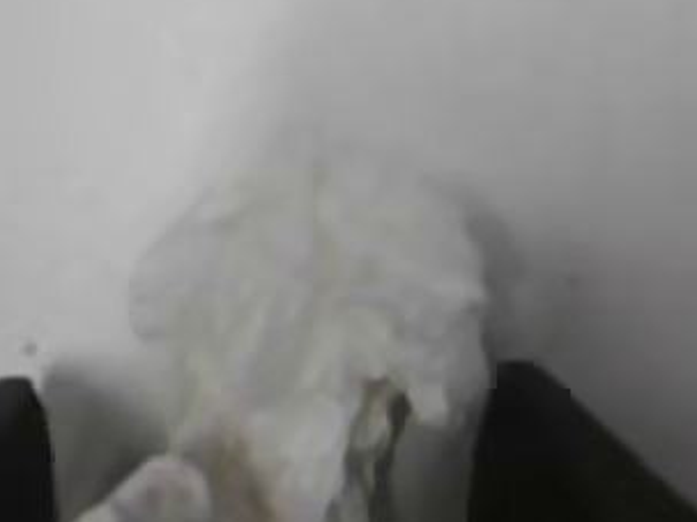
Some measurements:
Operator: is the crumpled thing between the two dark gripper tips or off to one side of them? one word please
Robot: between
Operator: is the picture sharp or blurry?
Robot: pretty blurry
Operator: Could you work out the distance between the surface at (544, 143) and the wad at (309, 304)? In inches, please.
Robot: 1.1
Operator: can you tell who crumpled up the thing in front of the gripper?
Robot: no, the photo doesn't show who crumpled it.
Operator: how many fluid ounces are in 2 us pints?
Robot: there are 32 us fluid ounces in 2 us pints.
